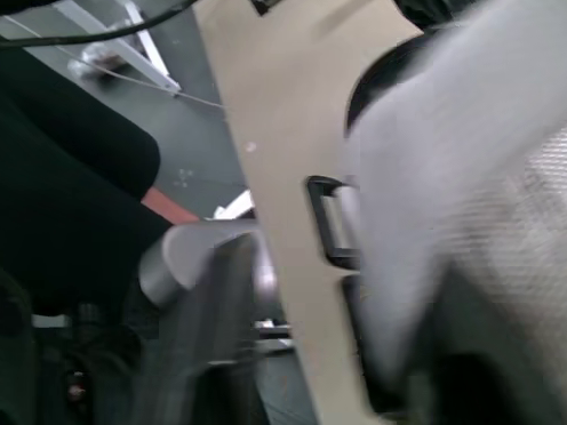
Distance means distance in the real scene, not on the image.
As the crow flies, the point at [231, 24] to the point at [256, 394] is 0.257 metres.
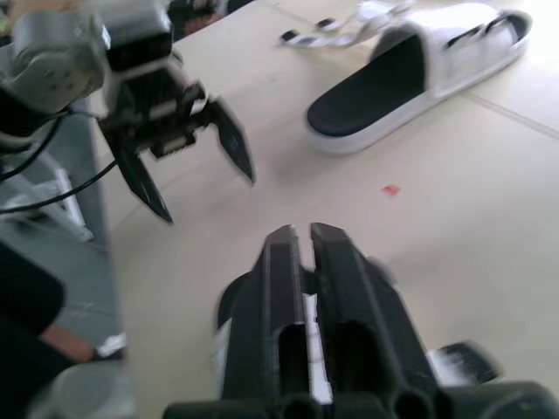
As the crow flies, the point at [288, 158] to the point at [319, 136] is 0.033 metres.
